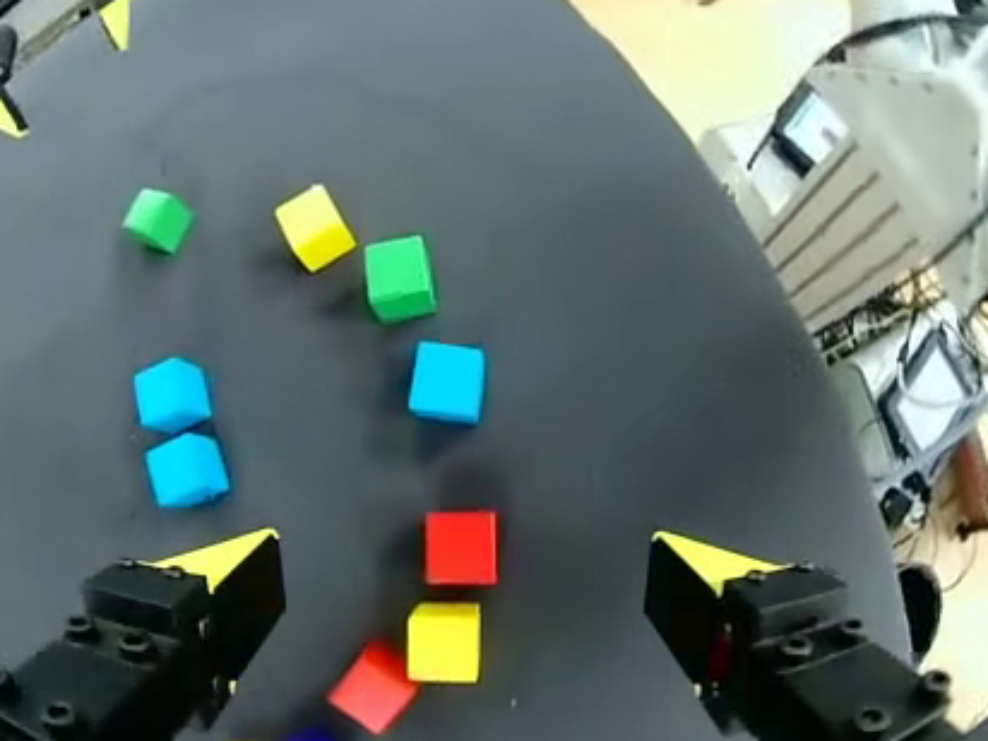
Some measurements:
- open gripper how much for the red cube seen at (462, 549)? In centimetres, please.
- 3.1 cm
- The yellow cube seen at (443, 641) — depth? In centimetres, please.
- 19.3 cm
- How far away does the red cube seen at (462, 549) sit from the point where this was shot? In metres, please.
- 0.204 m
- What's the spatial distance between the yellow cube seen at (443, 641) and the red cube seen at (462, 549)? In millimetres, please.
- 43 mm
